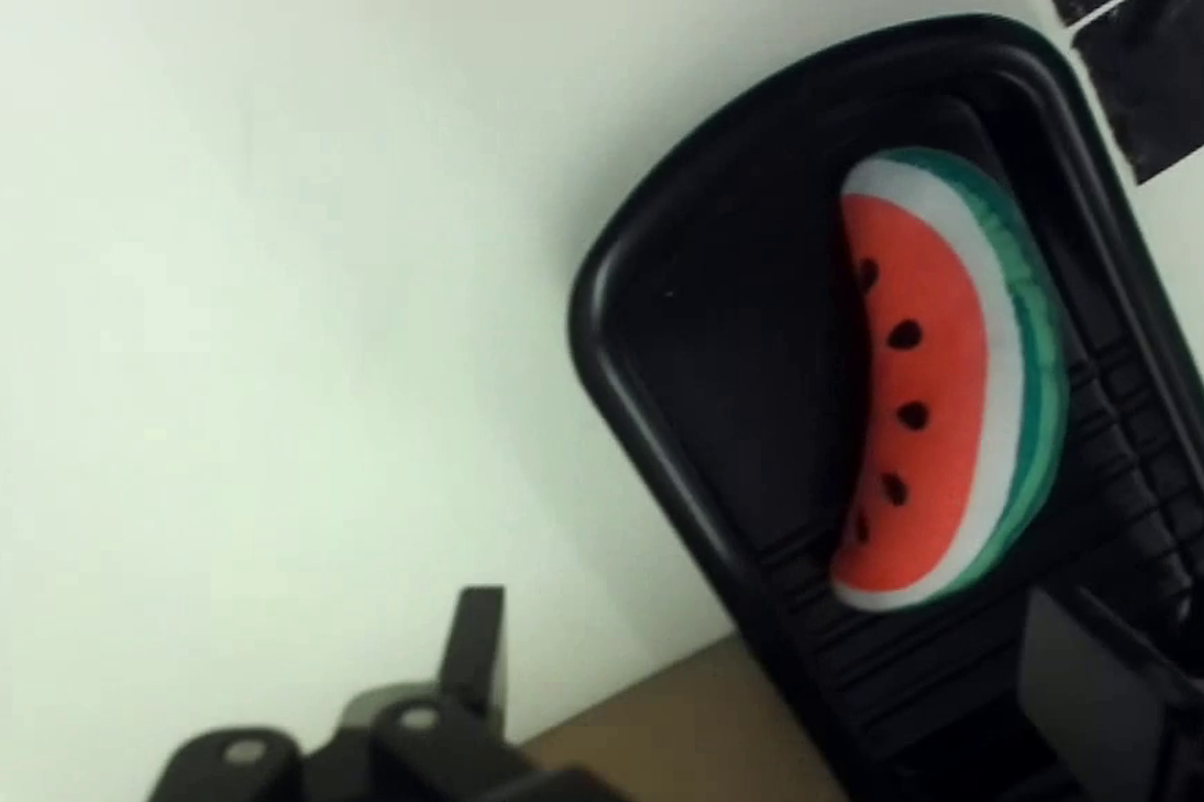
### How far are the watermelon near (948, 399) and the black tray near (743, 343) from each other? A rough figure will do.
Approximately 61 millimetres.

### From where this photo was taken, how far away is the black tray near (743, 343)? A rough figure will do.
Approximately 301 millimetres.

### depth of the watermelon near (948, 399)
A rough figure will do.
Approximately 276 millimetres.

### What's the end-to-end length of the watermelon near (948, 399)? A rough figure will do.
Approximately 125 millimetres.

